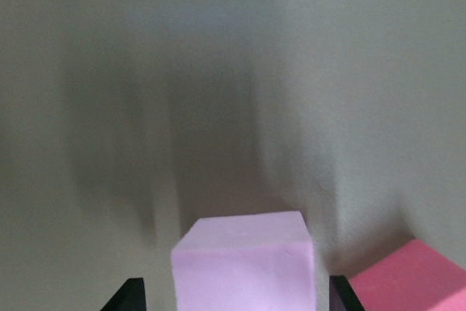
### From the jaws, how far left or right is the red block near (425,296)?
8.7 centimeters right

